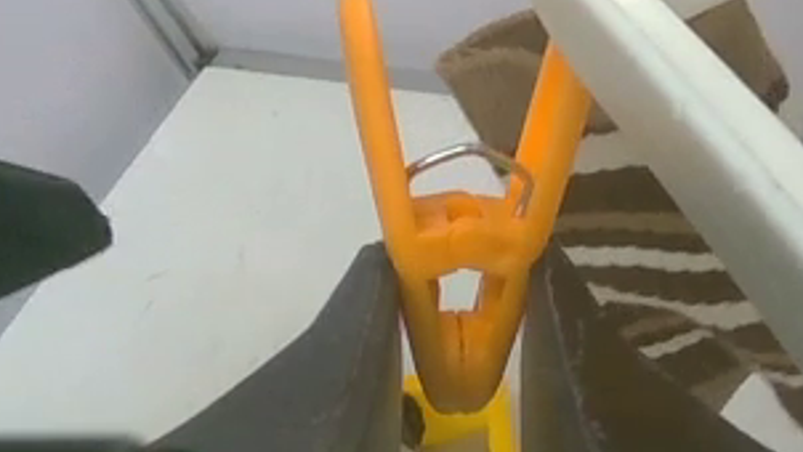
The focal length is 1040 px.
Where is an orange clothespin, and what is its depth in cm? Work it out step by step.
Position in the image: (453, 232)
Edge pixels: (375, 203), (572, 160)
Size in the image = sqrt((572 - 375)^2 + (203 - 160)^2) = 202 px
Real size ≈ 2.6 cm
Depth = focal length * real size / size in the image = 1040 * 2.6 / 202 = 13.4 cm
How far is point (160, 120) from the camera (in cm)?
96.8
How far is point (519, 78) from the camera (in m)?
0.204
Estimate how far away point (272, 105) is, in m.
0.879
